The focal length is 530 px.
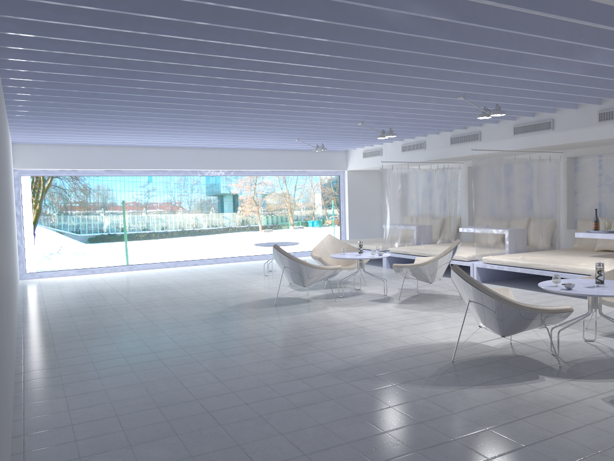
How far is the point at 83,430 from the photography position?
3044 mm

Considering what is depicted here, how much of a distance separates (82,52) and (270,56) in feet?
4.83

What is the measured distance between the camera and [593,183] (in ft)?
27.9

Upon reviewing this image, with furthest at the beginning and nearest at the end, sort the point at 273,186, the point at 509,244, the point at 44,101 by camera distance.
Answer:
the point at 273,186 → the point at 509,244 → the point at 44,101

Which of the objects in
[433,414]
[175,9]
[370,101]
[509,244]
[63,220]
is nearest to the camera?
[433,414]

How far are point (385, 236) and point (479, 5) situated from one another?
21.1 ft

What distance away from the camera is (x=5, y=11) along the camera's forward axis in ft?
10.6

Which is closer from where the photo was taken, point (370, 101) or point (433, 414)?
point (433, 414)

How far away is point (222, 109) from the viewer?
22.4ft

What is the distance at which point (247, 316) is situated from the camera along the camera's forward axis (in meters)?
6.03

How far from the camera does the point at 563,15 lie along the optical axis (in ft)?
11.6

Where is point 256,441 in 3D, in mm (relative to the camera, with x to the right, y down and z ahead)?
(-268, 1127, 2843)

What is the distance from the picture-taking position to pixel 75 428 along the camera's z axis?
308cm

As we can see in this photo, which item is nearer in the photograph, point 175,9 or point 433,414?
point 433,414

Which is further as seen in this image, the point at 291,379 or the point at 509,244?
the point at 509,244

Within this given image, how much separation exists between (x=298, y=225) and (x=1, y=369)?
38.9 ft

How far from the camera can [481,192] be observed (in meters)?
7.91

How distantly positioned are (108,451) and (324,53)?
10.5 feet

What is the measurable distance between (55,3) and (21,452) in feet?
8.17

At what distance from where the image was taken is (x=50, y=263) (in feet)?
37.3

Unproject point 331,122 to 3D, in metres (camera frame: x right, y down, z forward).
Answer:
(0.39, -1.70, 8.39)

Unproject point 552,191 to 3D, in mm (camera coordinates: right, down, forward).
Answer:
(4016, -642, 8698)

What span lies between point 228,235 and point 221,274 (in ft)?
12.0
